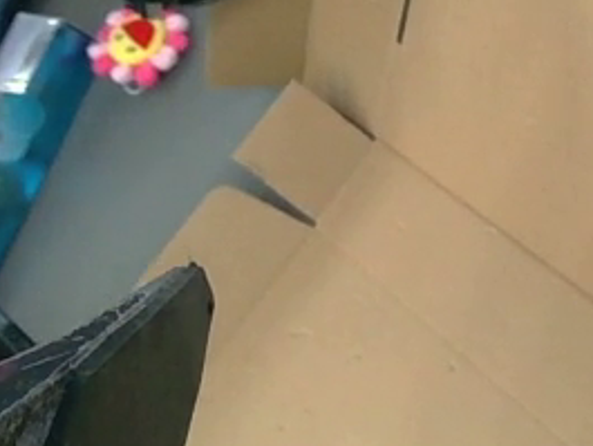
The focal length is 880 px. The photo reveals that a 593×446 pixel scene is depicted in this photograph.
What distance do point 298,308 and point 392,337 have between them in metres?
0.06

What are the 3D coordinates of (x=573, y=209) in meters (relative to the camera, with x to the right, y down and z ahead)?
(0.128, -0.006, 0.393)

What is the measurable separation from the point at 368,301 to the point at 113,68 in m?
0.25

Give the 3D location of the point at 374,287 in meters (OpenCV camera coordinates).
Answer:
(0.042, 0.034, 0.465)

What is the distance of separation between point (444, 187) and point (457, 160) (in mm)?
21

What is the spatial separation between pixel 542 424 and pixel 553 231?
0.09 meters

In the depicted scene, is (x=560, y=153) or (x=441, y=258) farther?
(x=441, y=258)

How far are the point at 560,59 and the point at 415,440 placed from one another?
7.67 inches

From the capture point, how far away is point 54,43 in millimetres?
610

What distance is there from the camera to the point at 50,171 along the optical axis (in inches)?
24.65

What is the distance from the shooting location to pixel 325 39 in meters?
0.49

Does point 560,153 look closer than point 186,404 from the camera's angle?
No

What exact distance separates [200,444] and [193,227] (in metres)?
0.12

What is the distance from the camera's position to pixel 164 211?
560 mm

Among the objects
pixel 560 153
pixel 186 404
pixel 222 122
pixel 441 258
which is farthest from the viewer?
pixel 222 122

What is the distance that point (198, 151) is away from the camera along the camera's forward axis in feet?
1.84

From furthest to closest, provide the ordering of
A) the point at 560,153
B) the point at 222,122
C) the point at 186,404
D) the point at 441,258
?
1. the point at 222,122
2. the point at 441,258
3. the point at 560,153
4. the point at 186,404

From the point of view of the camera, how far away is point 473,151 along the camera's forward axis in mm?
432

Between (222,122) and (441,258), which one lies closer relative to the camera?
(441,258)

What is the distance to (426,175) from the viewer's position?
46.7cm

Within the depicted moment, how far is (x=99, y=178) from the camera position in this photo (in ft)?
1.97

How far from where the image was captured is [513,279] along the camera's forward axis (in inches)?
16.69

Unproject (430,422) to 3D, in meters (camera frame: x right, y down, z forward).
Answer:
(0.066, 0.096, 0.427)
